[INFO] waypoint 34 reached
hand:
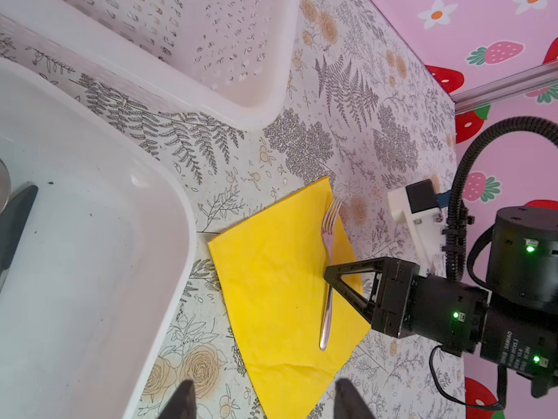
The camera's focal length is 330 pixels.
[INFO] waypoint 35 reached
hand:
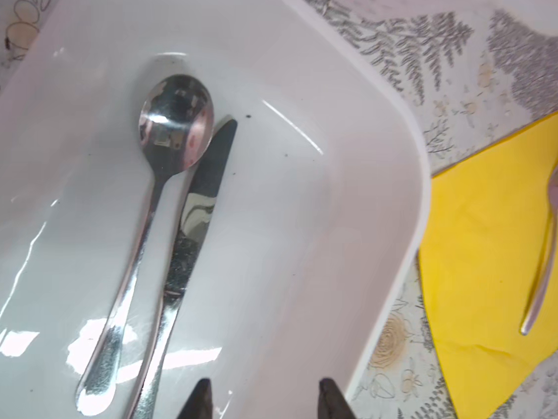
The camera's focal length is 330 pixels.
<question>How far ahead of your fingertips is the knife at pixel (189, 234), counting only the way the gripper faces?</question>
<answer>Something like 9.3 centimeters.</answer>
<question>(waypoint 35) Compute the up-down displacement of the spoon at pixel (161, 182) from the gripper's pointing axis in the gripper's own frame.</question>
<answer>I'd say 2.1 centimeters up.</answer>
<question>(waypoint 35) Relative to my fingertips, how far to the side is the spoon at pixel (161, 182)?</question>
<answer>My estimate is 5.3 centimeters to the left.</answer>
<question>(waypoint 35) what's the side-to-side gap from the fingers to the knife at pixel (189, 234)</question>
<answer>4.0 centimeters to the left, roughly.</answer>
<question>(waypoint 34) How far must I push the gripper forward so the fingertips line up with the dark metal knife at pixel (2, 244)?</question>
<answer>Around 10.8 centimeters forward.</answer>
